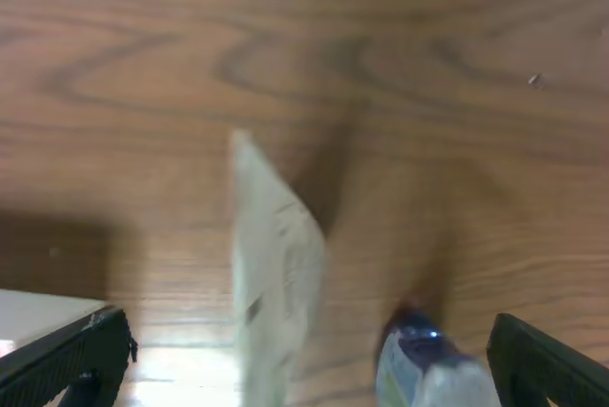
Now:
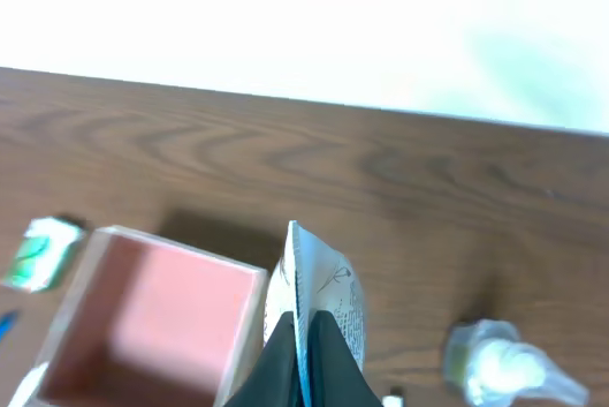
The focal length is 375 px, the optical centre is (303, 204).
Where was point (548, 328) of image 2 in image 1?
[528, 300]
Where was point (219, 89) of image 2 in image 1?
out of view
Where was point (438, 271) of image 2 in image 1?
[362, 240]
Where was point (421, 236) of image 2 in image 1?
[332, 187]
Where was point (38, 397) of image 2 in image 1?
out of view
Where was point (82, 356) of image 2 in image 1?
out of view
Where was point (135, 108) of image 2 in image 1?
out of view
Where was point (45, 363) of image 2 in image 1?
out of view
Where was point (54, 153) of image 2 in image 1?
out of view
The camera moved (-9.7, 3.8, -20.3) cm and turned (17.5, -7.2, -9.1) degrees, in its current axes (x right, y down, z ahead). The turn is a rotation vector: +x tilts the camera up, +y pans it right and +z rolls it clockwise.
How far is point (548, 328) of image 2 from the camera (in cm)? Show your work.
Same point in image 1: (528, 300)
Lens distortion: small
Corrected for the turn = (528, 300) rotated by (-17.5, 7.2, 9.1) degrees = (610, 506)
Disparity in y = 506 - 328 = 178 px
Pixels from centre = 506 - 204 = 302 px
Depth = (focal length · move down - pixels from centre · move ahead) / disparity = (375 · 3.8 - 302 · (-20.3)) / 178 = (1425 - (-6130.6)) / 178 = 7555.6 / 178 = 42.4 cm
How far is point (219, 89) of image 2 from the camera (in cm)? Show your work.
Same point in image 1: out of view, so can't triangulate
Depth by eye ≈ 57.5 cm
